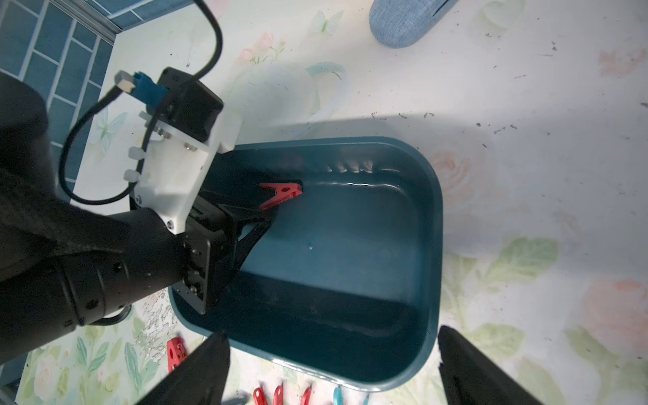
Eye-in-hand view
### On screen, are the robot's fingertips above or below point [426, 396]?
Above.

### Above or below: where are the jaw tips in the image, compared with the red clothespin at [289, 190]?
Below.

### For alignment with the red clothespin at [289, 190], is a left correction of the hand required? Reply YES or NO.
YES.

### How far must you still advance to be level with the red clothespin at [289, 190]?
17.4 centimeters.

